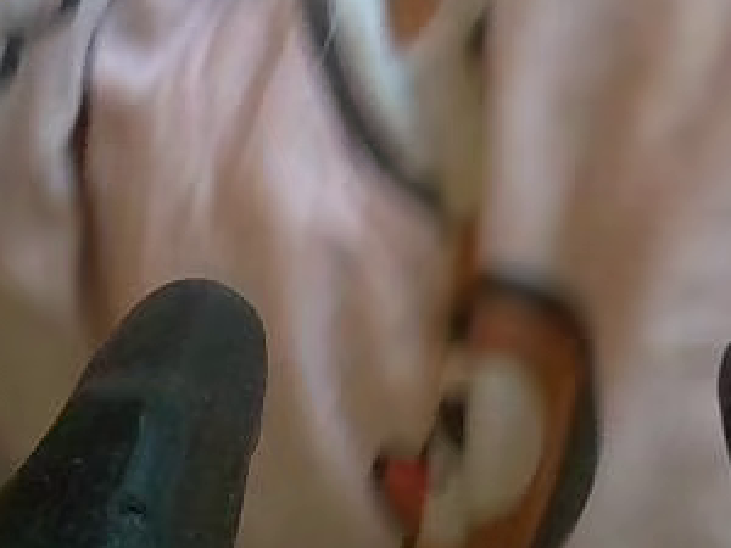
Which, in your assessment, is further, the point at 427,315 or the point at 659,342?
the point at 427,315

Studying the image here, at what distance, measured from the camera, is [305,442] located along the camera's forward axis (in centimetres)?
28.7

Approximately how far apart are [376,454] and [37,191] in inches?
4.83

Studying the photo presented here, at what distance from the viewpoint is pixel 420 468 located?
283mm

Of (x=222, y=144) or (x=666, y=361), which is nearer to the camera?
(x=666, y=361)

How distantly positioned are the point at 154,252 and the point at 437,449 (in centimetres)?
9.7

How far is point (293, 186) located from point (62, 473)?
21.4 centimetres

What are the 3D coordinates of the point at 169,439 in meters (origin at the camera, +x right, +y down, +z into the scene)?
(-0.014, 0.012, 0.072)

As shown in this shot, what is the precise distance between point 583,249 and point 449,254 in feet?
0.129

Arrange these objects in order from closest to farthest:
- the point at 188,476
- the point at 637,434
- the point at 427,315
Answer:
the point at 188,476
the point at 637,434
the point at 427,315

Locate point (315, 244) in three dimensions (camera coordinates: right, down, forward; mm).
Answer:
(-14, -8, 277)

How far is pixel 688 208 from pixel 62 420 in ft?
0.658

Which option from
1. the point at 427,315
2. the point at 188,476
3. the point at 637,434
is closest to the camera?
the point at 188,476

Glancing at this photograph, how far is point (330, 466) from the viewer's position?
28.8cm

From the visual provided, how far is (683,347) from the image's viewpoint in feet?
0.790

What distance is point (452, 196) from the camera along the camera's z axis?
0.277m

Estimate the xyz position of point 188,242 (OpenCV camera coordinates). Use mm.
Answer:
(-49, -9, 280)

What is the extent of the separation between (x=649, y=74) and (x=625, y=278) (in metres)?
0.055

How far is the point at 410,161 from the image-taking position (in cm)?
28.0

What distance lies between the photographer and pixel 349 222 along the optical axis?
0.277 m

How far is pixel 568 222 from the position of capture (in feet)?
0.848

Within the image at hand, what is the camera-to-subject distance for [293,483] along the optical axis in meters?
0.294
